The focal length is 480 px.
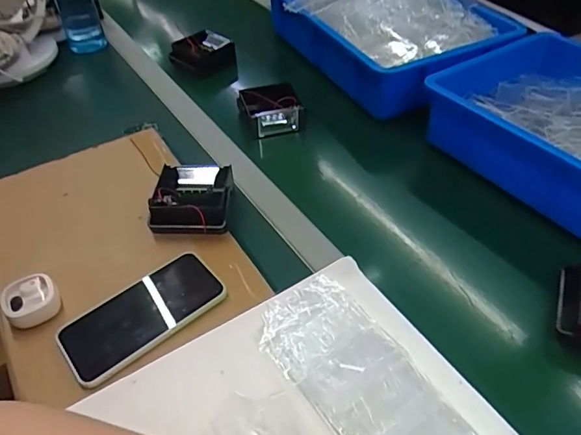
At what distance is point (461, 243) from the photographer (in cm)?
80.5

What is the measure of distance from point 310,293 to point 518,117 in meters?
0.428

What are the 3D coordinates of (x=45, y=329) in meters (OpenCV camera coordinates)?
(-0.250, 0.115, 0.488)

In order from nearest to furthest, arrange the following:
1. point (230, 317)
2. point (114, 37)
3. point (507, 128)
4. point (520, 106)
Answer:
point (230, 317), point (507, 128), point (520, 106), point (114, 37)

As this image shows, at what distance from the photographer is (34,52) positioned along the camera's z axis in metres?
0.860

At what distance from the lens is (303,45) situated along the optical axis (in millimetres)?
939

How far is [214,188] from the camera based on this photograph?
57.4cm

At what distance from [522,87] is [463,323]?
1.253 ft

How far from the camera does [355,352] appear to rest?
42.8 centimetres

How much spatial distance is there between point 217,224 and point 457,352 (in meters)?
0.476

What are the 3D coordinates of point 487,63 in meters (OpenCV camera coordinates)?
(0.296, -0.231, 0.717)

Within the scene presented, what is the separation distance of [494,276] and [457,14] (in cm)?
44.5

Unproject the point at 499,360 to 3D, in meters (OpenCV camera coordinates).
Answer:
(0.319, 0.219, 0.729)

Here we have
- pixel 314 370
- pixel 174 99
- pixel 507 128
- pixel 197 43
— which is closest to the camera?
pixel 314 370

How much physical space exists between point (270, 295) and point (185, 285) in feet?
0.290

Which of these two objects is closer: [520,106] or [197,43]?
[520,106]

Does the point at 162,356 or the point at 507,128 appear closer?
the point at 162,356

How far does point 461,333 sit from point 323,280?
0.389 meters

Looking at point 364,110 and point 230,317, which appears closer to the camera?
point 230,317

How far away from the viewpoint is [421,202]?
0.798 m

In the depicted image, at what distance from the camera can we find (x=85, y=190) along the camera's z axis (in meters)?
0.630

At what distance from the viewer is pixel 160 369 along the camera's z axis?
441 millimetres

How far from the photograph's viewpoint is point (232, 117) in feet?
2.924
